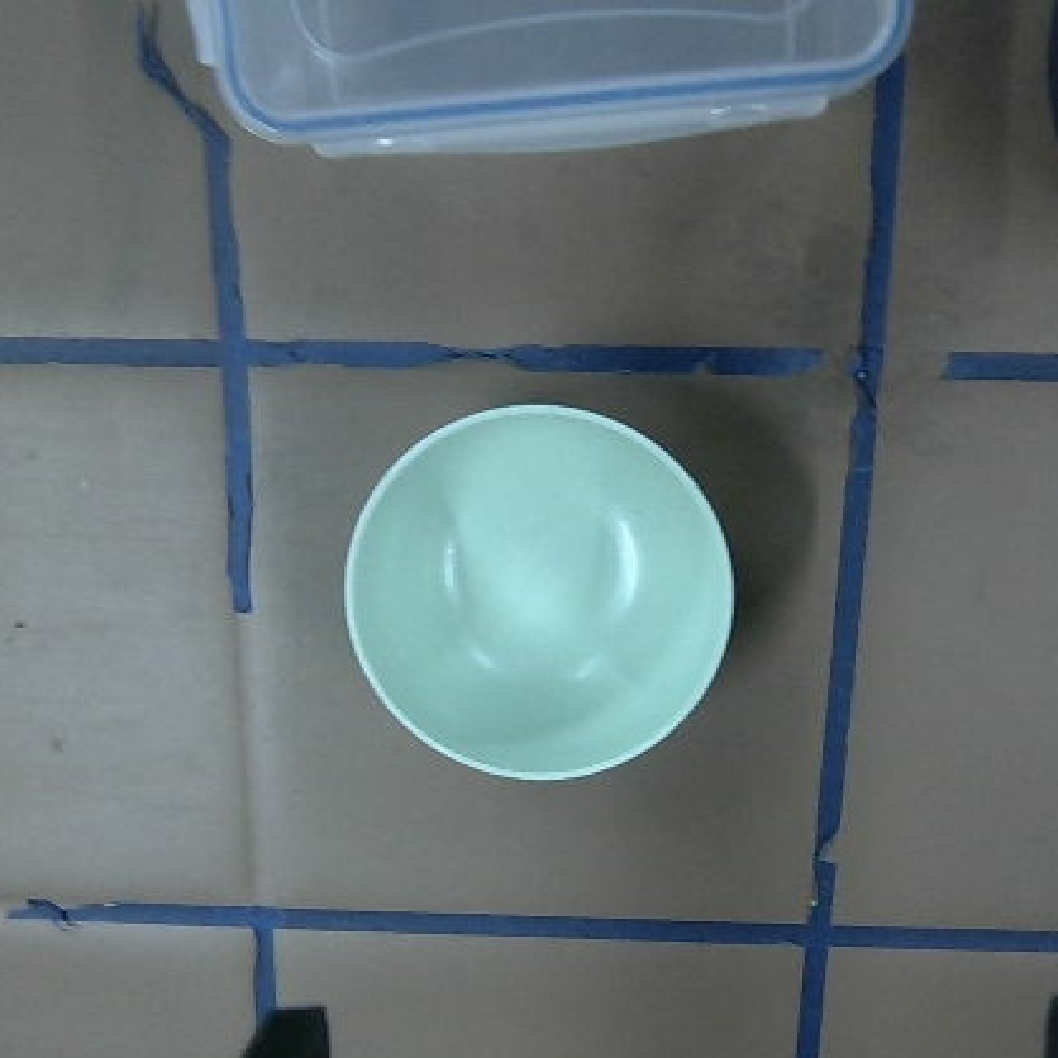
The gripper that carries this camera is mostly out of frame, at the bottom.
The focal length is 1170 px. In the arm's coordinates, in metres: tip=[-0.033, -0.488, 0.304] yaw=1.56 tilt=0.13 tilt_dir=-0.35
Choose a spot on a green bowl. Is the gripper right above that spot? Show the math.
Green bowl: pixel (542, 588)
Spot straight below the gripper: (662, 598)
Offset right in the image ≈ -0.047 m
Offset up in the image ≈ 0.001 m
Image right, in the arm's axes = (cos(yaw), sin(yaw)) = (cos(1.56), sin(1.56)) = (0.011, 1.000)
Image up, in the arm's axes = (-sin(yaw), cos(yaw)) = (-1.000, 0.011)
Move = offset right × image right + offset up × image up = -0.047 × (0.011, 1.000) + 0.001 × (-1.000, 0.011) = (-0.002, -0.047) m
Goal = tip + move = (-0.033, -0.488) + (-0.002, -0.047) = (-0.035, -0.535) m
Distance to move = √((-0.002)² + (-0.047)²) = 0.047 m
Lined up (within 0.02 m)? 0.047 ≥ 0.02, so no
